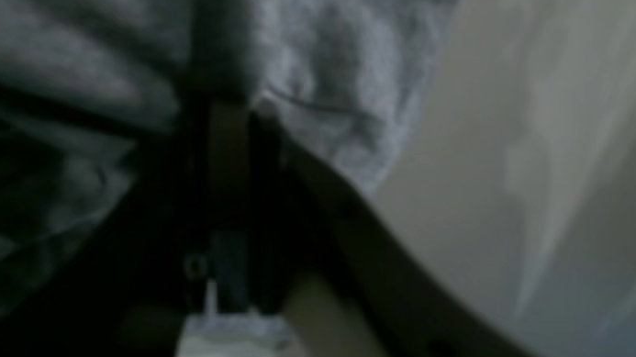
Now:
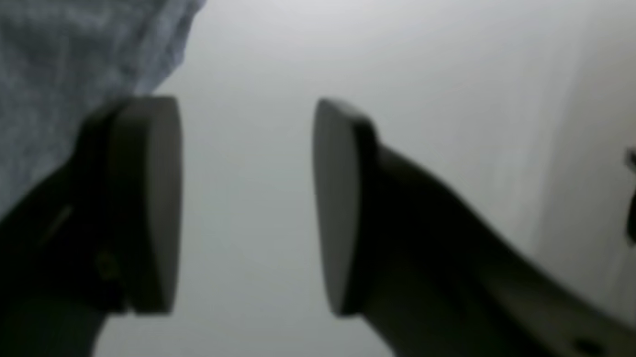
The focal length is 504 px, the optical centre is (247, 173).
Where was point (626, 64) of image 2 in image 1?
out of view
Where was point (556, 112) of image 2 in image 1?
out of view
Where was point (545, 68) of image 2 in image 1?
out of view
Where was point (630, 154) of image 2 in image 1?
out of view
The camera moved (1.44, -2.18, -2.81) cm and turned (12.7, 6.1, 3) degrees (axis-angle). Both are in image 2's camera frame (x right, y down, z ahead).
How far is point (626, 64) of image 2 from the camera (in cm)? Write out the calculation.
In image 1: out of view, so can't triangulate
Depth by eye ~ 48.3 cm
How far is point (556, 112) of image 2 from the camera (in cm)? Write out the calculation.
In image 1: out of view, so can't triangulate
Depth by eye ~ 40.9 cm
